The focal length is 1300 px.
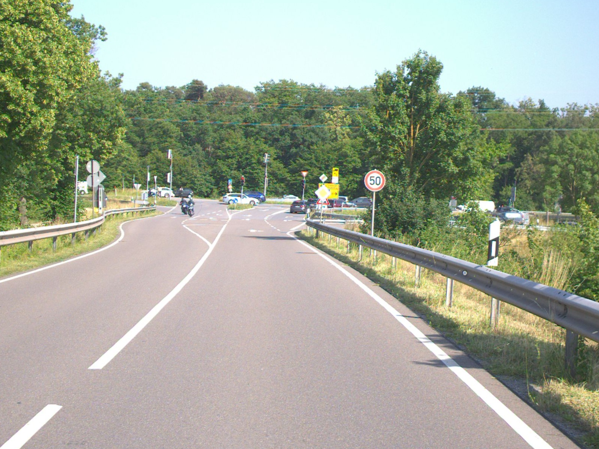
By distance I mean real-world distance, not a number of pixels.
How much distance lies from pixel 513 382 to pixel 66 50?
2853 cm

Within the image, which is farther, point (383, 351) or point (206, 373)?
point (383, 351)

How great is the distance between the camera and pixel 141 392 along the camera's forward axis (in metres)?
10.2

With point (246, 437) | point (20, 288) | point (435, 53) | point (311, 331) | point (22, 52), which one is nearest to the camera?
point (246, 437)

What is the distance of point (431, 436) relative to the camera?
27.8ft

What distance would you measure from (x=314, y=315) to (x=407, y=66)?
33958 millimetres

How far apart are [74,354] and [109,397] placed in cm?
263

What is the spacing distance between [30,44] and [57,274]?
12.1m

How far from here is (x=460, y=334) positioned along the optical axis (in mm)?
15176

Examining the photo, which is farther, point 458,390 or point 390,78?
point 390,78

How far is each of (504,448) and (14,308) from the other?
11.0m

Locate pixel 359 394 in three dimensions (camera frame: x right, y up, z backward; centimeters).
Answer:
(47, -134, -1029)

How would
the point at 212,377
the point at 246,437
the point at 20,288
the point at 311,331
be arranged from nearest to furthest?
the point at 246,437 → the point at 212,377 → the point at 311,331 → the point at 20,288

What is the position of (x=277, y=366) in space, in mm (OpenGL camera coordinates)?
(-204, -1293, -11923)

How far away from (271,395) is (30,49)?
89.6ft

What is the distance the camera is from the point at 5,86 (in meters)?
35.8

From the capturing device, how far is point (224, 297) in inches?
786

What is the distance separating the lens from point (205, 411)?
9.37 meters

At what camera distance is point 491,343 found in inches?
546

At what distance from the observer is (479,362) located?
12351 mm

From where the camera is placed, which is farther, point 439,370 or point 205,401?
point 439,370

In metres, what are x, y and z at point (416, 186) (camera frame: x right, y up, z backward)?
(4.37, 1.41, -48.80)

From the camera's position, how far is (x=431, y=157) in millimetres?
49123
